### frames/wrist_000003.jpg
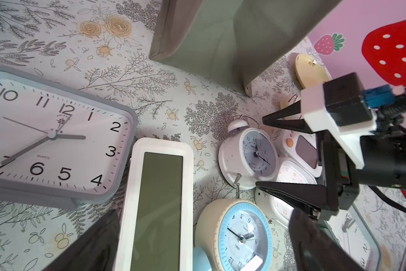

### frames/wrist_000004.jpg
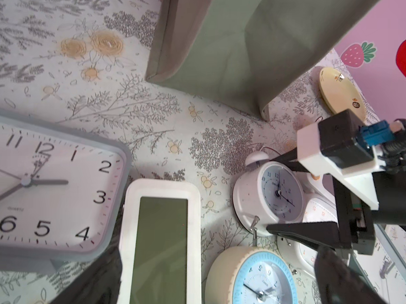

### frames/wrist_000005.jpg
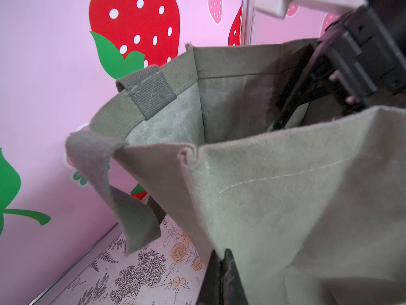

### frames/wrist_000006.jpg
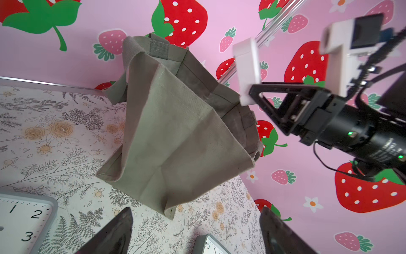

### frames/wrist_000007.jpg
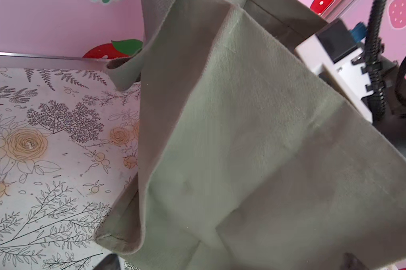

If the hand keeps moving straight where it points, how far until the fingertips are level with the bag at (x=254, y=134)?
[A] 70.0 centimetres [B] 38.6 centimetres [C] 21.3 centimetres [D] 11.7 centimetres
[D] 11.7 centimetres
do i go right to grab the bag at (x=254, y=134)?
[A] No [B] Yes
[B] Yes
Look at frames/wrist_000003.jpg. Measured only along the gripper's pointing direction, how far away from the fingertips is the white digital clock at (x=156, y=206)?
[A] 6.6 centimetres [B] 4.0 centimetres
[A] 6.6 centimetres
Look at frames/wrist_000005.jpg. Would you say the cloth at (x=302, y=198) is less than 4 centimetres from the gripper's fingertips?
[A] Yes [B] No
[B] No
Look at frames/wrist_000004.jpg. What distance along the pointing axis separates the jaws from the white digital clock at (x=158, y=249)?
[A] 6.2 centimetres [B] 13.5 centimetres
[A] 6.2 centimetres
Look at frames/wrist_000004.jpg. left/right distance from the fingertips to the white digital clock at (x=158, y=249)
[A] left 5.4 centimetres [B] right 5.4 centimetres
[A] left 5.4 centimetres
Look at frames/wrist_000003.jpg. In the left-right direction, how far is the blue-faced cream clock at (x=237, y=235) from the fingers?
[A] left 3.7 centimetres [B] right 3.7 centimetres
[B] right 3.7 centimetres
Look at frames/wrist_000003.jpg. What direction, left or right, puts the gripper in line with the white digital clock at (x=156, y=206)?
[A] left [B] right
[A] left
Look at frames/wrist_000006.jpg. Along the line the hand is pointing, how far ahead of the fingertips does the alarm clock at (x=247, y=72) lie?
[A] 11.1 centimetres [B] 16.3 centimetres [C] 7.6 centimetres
[B] 16.3 centimetres
